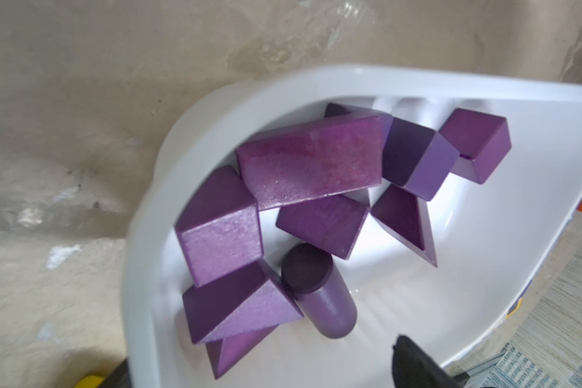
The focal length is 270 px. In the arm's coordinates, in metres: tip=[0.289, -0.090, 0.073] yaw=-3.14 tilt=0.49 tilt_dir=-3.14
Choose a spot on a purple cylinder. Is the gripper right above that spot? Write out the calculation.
Purple cylinder: pixel (312, 279)
Where the gripper would land: (254, 299)
Gap right in the image ≈ 0.032 m
Gap up in the image ≈ -0.008 m (measured parallel to the ground, though from here the point appears above the landing spot)
Image right, in the arm's axes = (cos(yaw), sin(yaw)) = (cos(-3.14), sin(-3.14)) = (-1.000, -0.002)
Image up, in the arm's axes = (-sin(yaw), cos(yaw)) = (0.002, -1.000)
Move = gap right · image right + gap up · image up = 0.032 · (-1.000, -0.002) + (-0.008) · (0.002, -1.000) = (-0.032, 0.008) m
Goal = tip + move = (0.289, -0.090) + (-0.032, 0.008) = (0.257, -0.082) m
Distance to move = √((-0.032)² + 0.008²) = 0.033 m
Lined up (within 0.02 m)? 0.033 ≥ 0.02, so no
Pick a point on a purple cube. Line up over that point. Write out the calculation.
Purple cube: pixel (476, 132)
Where the gripper would land: (254, 299)
Gap right in the image ≈ 0.133 m
Gap up in the image ≈ 0.050 m
Image right, in the arm's axes = (cos(yaw), sin(yaw)) = (cos(-3.14), sin(-3.14)) = (-1.000, -0.002)
Image up, in the arm's axes = (-sin(yaw), cos(yaw)) = (0.002, -1.000)
Move = gap right · image right + gap up · image up = 0.133 · (-1.000, -0.002) + 0.050 · (0.002, -1.000) = (-0.133, -0.050) m
Goal = tip + move = (0.289, -0.090) + (-0.133, -0.050) = (0.156, -0.140) m
Distance to move = √((-0.133)² + (-0.050)²) = 0.142 m
Lined up already (within 0.02 m)? 0.142 ≥ 0.02, so no
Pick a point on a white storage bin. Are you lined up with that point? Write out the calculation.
White storage bin: pixel (403, 299)
Where the gripper would land: (254, 299)
Gap right in the image ≈ 0.116 m
Gap up in the image ≈ -0.063 m
Image right, in the arm's axes = (cos(yaw), sin(yaw)) = (cos(-3.14), sin(-3.14)) = (-1.000, -0.002)
Image up, in the arm's axes = (-sin(yaw), cos(yaw)) = (0.002, -1.000)
Move = gap right · image right + gap up · image up = 0.116 · (-1.000, -0.002) + (-0.063) · (0.002, -1.000) = (-0.116, 0.063) m
Goal = tip + move = (0.289, -0.090) + (-0.116, 0.063) = (0.173, -0.027) m
Distance to move = √((-0.116)² + 0.063²) = 0.132 m
Lined up (within 0.02 m)? 0.132 ≥ 0.02, so no
